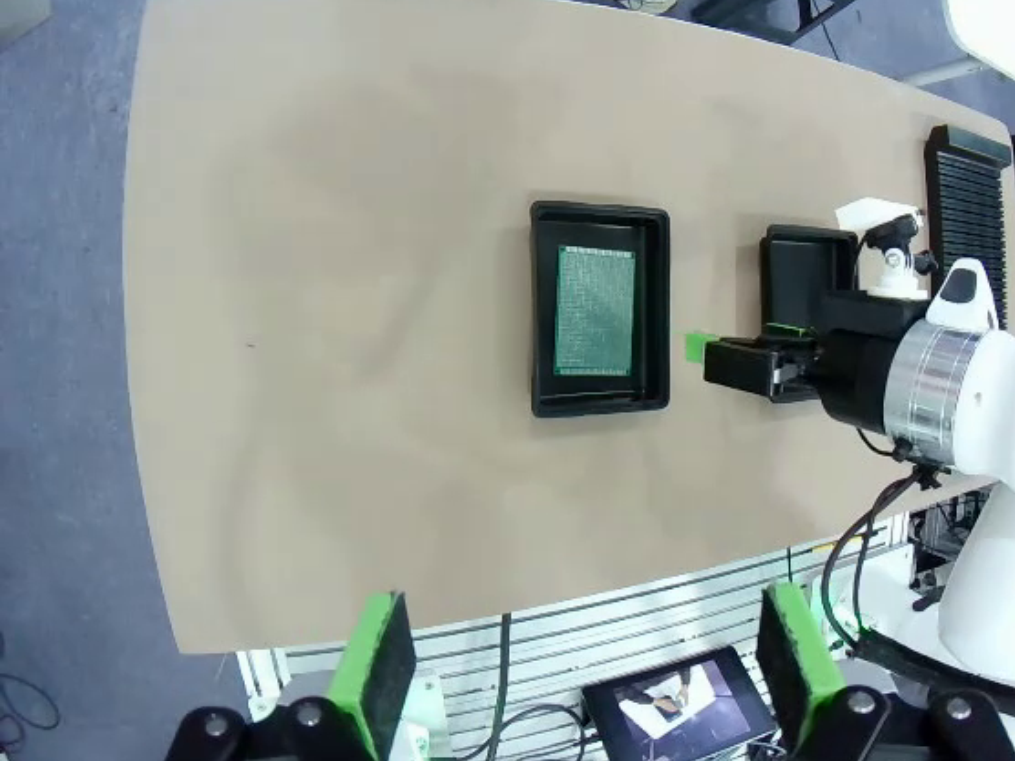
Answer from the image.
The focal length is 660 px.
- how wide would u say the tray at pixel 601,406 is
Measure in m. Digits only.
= 0.129
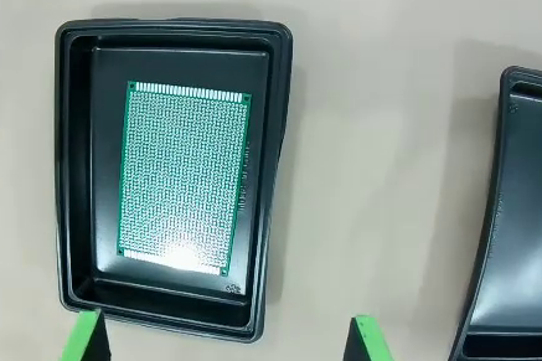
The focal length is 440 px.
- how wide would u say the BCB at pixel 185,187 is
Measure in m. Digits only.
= 0.082
